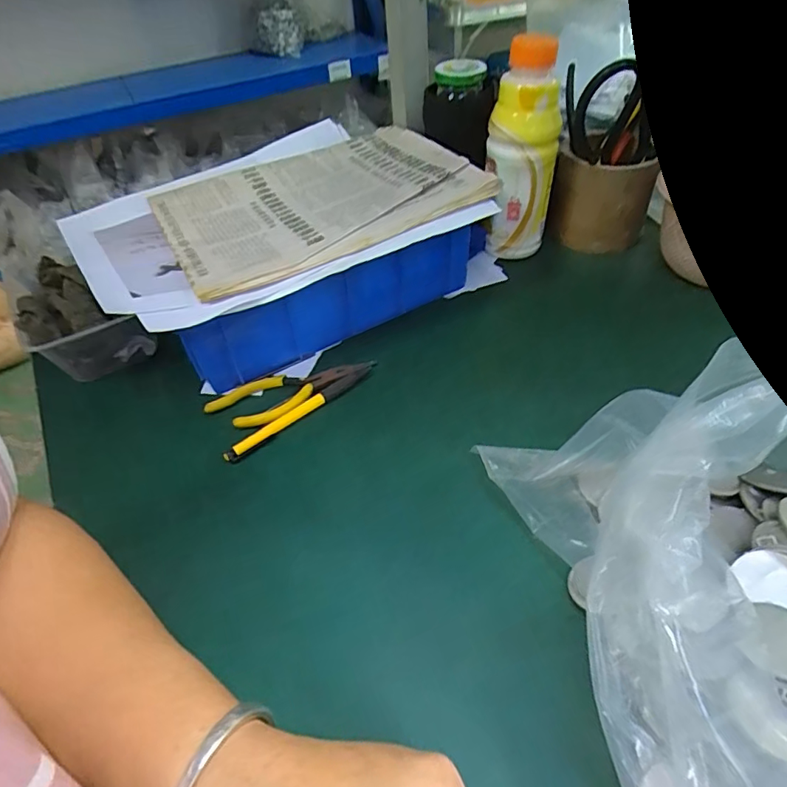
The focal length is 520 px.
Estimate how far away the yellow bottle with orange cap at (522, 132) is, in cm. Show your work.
Opposite edges: (534, 33), (513, 260)
Physical size across the view ~ 22.2 cm
Size in the image = sqrt((534 - 513)**2 + (260 - 33)**2) = 228 px
Distance = focal length * physical size / size in the image = 520 * 22.2 / 228 = 50.6 cm
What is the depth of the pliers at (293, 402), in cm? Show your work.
Opposite edges: (232, 421), (373, 361)
Physical size across the view ~ 13.1 cm
Size in the image = sqrt((373 - 232)**2 + (421 - 361)**2) = 153 px
Distance = focal length * physical size / size in the image = 520 * 13.1 / 153 = 44.5 cm
